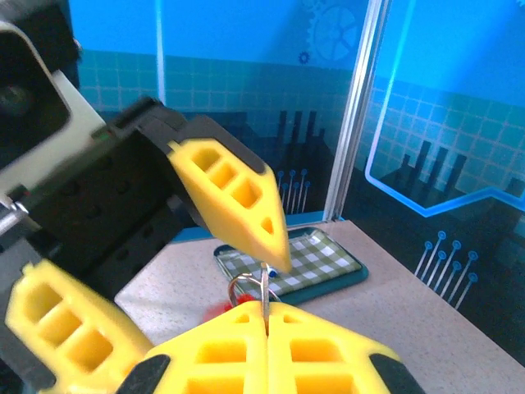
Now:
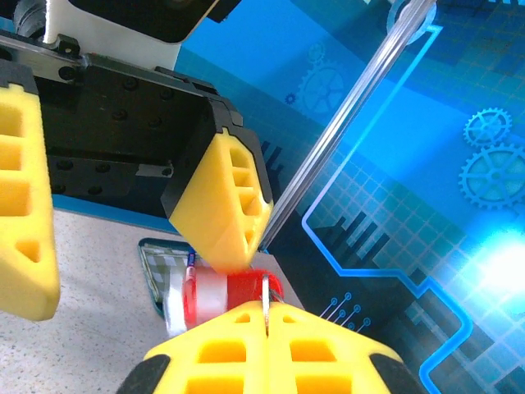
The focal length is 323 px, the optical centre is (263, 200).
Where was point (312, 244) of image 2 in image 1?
[384, 195]
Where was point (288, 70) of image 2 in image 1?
[289, 30]
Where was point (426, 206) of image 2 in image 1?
[498, 105]
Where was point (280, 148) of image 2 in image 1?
[314, 112]
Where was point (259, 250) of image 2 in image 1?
[332, 220]
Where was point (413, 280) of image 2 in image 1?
[511, 193]
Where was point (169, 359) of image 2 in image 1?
on the gripper
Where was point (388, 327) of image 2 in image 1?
[500, 254]
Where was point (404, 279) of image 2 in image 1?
[501, 195]
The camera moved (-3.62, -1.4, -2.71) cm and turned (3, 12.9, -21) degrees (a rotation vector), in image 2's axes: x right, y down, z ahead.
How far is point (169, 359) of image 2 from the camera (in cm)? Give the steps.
Same point in image 1: it moves with the camera, so can't triangulate
Estimated depth: about 6.3 cm
